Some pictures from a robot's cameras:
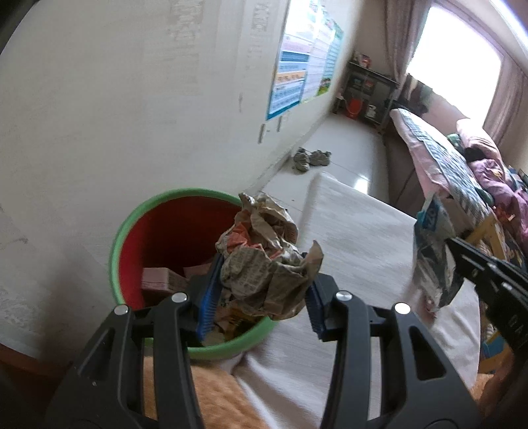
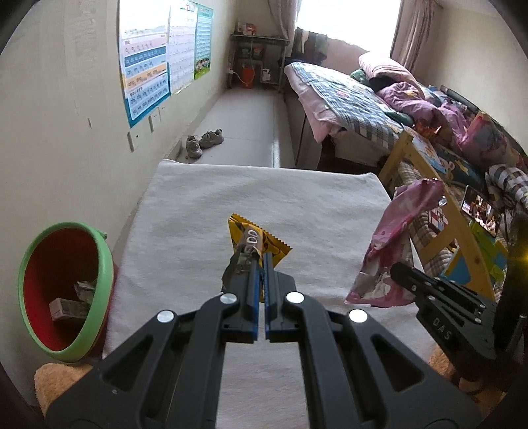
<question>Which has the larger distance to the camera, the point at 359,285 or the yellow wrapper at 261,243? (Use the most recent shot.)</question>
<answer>the point at 359,285</answer>
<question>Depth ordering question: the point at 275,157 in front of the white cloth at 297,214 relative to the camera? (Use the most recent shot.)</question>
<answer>no</answer>
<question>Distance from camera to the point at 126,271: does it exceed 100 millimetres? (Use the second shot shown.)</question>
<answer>yes</answer>
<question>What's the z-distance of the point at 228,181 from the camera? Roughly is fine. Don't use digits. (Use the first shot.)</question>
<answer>seven hundred millimetres</answer>
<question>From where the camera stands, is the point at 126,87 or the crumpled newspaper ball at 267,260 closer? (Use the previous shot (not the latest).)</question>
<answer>the crumpled newspaper ball at 267,260</answer>
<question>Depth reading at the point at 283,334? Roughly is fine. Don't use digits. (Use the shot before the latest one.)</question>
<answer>two hundred nine millimetres</answer>
